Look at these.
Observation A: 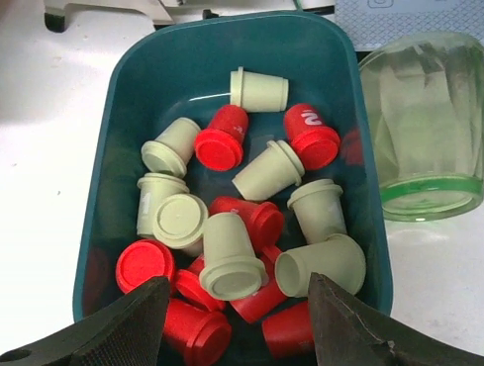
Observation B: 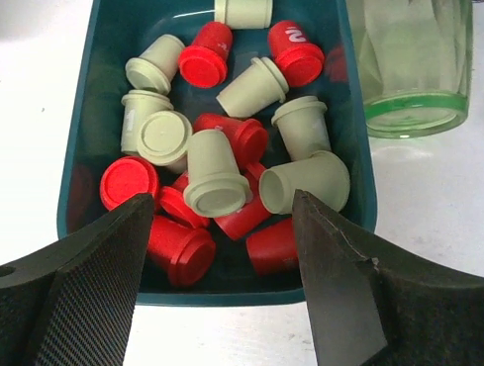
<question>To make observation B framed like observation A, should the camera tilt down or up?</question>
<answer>up</answer>
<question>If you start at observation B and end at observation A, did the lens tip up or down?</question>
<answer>up</answer>
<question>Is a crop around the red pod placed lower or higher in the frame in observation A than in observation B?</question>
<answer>lower</answer>
